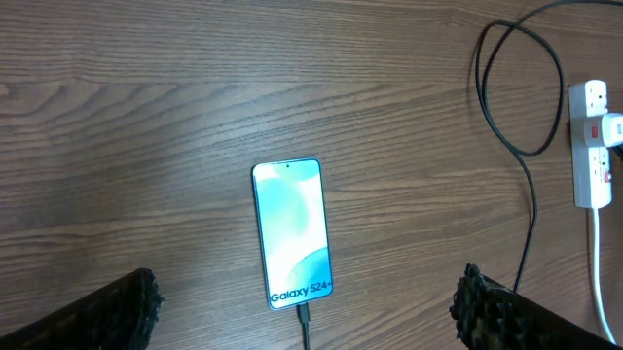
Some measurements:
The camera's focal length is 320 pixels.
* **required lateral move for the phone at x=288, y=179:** Left
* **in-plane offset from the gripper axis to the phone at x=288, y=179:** Left by 0.025 metres, down by 0.080 metres
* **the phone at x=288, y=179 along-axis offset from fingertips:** 0.231 metres
